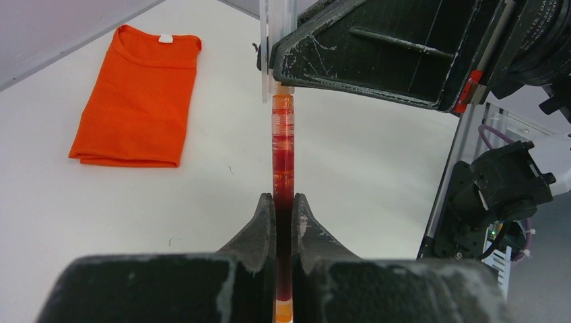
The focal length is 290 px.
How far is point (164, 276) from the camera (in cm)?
3.4
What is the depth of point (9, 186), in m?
0.392
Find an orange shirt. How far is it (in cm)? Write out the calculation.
Pixel: (131, 131)
Edges: (92, 91), (188, 108)
Apparent size = √((188 − 92)² + (108 − 91)²) = 97 px
Real size ≈ 15.3 cm
Depth = focal length × real size ÷ apparent size = 290 × 15.3 ÷ 97 = 45.7 cm
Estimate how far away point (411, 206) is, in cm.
46.9
